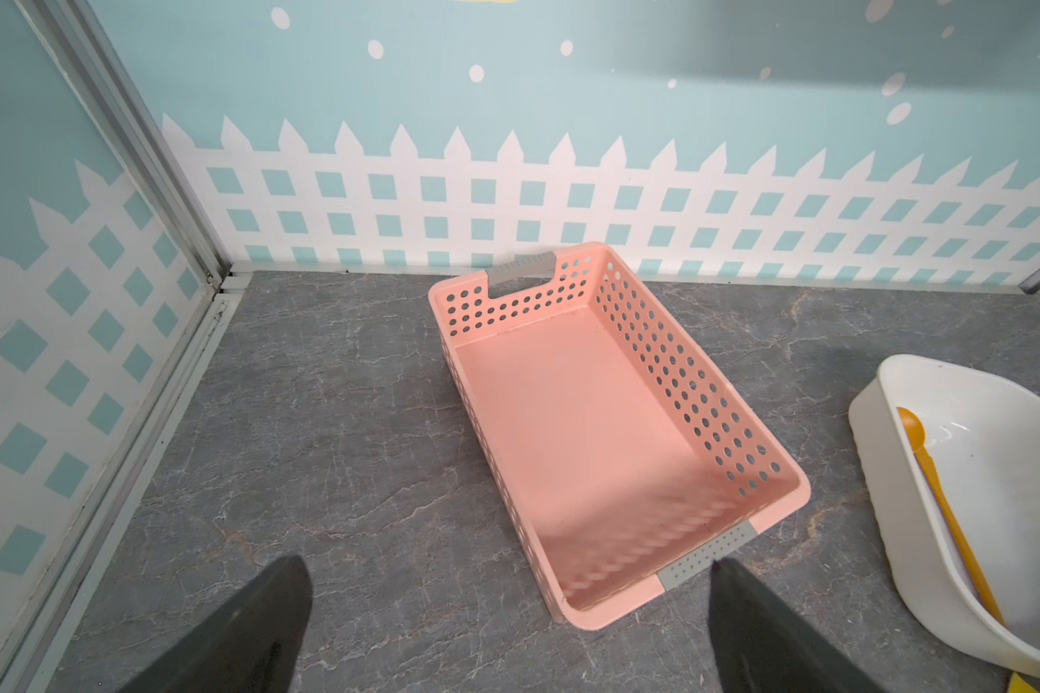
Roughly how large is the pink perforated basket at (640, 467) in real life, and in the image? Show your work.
Actual span ≈ 29.8 cm
Edges: (547, 252), (692, 575)
Apparent span = √((692 − 547)² + (575 − 252)²) = 354 px
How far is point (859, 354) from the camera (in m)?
0.493
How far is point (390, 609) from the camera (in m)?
0.309
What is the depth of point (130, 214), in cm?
43.2
